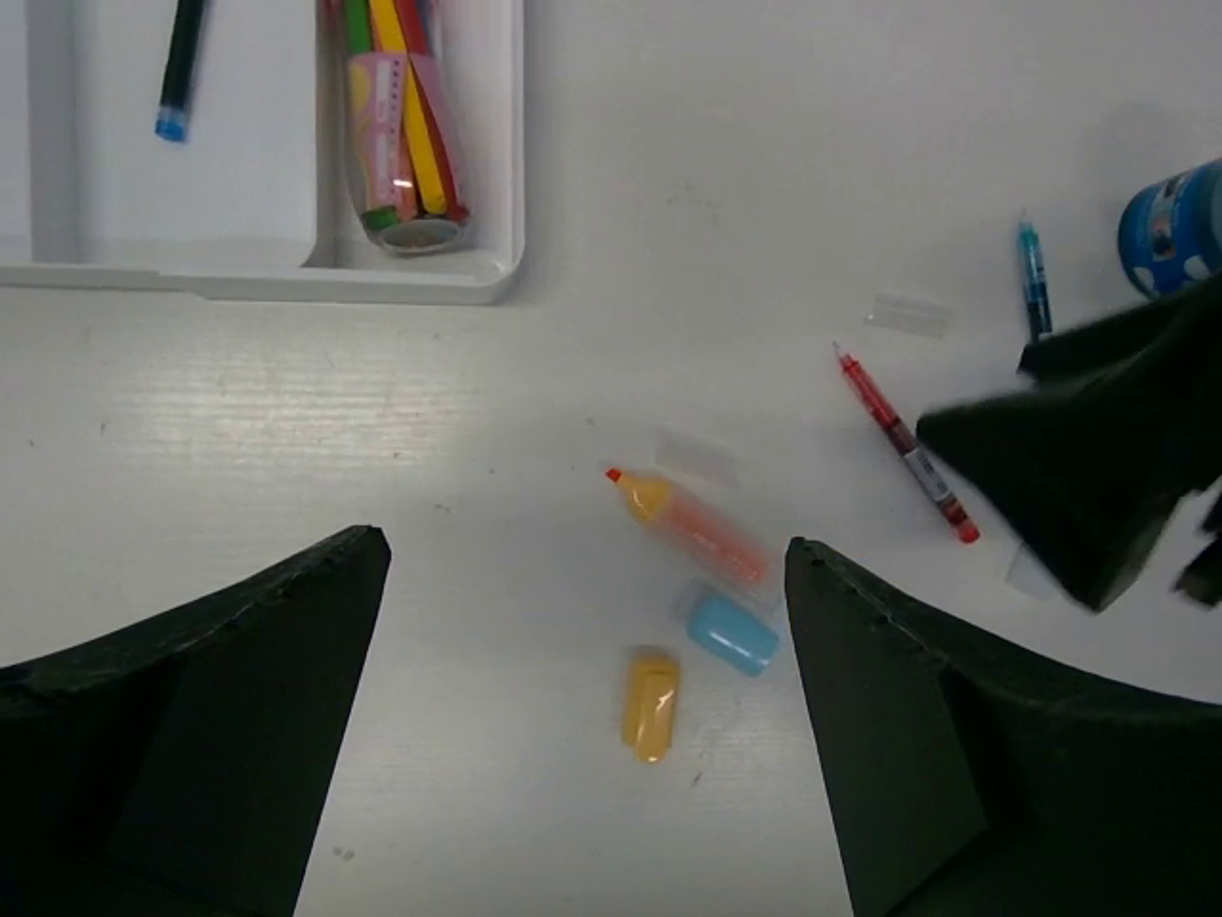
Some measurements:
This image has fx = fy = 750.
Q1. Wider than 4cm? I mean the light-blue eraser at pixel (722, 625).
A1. No

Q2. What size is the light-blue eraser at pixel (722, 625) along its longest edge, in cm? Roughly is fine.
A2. The span of the light-blue eraser at pixel (722, 625) along its longest direction is 4cm.

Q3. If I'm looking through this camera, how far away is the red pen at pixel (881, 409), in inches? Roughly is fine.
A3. Along the camera's viewing axis, the red pen at pixel (881, 409) is 14in out.

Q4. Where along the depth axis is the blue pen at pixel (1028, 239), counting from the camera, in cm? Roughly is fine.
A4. Seen from the camera, the blue pen at pixel (1028, 239) lies at a depth of 38cm.

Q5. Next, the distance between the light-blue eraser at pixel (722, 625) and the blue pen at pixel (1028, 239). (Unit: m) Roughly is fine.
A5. From the light-blue eraser at pixel (722, 625) to the blue pen at pixel (1028, 239) it is 0.25m.

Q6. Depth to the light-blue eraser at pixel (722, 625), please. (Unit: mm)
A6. The estimated depth of the light-blue eraser at pixel (722, 625) from the camera is 343mm.

